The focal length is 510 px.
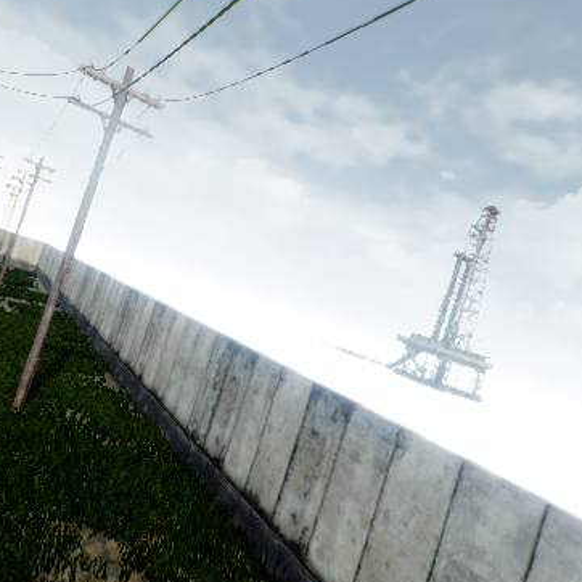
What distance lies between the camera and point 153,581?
7.91m

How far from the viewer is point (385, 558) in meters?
7.83

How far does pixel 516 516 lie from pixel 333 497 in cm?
336

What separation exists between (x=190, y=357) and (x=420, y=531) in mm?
9547

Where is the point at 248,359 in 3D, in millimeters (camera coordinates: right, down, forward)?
(-1096, 1703, 12726)

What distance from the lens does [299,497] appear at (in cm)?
974

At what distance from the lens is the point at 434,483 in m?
7.52

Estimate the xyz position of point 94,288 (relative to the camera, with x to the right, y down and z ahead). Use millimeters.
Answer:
(-11540, -115, 29260)

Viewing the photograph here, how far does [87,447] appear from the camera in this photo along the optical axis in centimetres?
1234

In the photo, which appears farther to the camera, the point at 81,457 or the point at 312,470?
the point at 81,457

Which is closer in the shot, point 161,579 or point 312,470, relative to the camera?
point 161,579

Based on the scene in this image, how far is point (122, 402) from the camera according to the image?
17.2m

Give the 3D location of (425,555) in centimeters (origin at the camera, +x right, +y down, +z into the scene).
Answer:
(183, 367, 732)

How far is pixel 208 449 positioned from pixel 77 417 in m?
4.79

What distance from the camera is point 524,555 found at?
247 inches

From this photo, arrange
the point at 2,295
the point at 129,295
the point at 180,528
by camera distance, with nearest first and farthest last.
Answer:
the point at 180,528 < the point at 129,295 < the point at 2,295

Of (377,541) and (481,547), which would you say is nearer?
(481,547)

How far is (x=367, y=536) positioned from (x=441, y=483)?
1.66 metres

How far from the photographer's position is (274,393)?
1141cm

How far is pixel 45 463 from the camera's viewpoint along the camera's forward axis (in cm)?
1064

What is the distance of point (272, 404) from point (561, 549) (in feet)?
20.9

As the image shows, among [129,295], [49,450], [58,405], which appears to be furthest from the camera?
[129,295]

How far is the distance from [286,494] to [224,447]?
2841 millimetres
